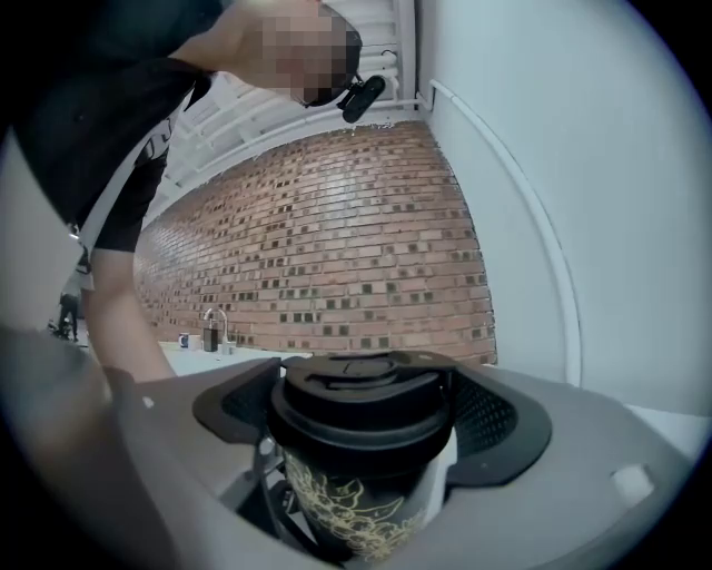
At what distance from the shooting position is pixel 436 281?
2.314ft

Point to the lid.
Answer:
(363, 408)

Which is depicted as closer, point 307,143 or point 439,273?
point 439,273

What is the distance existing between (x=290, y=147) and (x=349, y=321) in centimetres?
144.1

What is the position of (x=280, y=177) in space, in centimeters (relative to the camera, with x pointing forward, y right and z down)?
(102.1, -56.3, -75.5)

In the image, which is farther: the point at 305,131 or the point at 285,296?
the point at 305,131

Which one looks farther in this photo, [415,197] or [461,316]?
[415,197]

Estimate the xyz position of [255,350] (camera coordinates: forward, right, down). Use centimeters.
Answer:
(76.5, -54.6, 34.5)

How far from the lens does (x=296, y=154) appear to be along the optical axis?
106.7 centimetres

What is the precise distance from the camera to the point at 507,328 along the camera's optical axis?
1.736ft

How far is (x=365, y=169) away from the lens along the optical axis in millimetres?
909

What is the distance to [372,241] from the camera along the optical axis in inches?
31.21

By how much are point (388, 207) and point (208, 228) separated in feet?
4.567

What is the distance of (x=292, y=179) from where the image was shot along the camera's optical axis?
0.993 metres

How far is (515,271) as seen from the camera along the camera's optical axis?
0.477 m

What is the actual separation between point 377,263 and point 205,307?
3.753 feet

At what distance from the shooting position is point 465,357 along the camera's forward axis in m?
0.615

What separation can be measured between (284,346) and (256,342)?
0.176m
